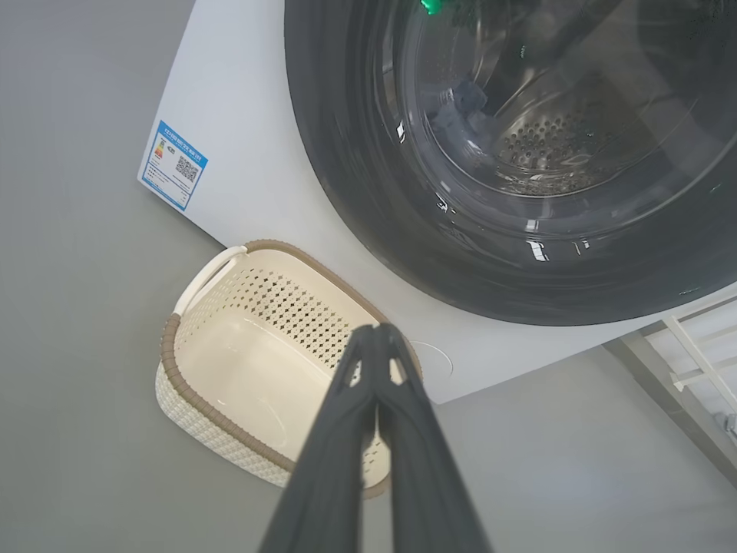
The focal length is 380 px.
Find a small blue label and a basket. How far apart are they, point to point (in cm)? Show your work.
Small blue label: pixel (176, 162), depth ~ 44.0 cm
Basket: pixel (266, 317), depth ~ 51.1 cm
Gap in the image plane ~ 21.1 cm
Depth gap = 51.1 - 44.0 = 7.1 cm
Total distance = sqrt(gap in the image plane**2 + depth gap**2) = sqrt(21.1**2 + 7.1**2) = 22.3 cm
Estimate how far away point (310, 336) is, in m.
0.522
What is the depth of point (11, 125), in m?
0.420
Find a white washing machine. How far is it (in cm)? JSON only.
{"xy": [586, 158], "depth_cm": 36.2}
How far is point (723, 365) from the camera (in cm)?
129.8
